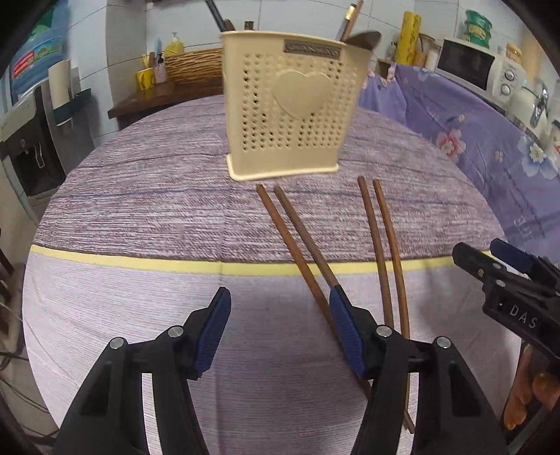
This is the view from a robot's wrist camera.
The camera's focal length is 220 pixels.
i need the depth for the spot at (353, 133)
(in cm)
35
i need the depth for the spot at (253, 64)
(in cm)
13
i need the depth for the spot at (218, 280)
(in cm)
15
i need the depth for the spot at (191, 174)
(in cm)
23
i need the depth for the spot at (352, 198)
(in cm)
22
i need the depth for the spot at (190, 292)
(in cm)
14
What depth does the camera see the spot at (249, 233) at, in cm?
18
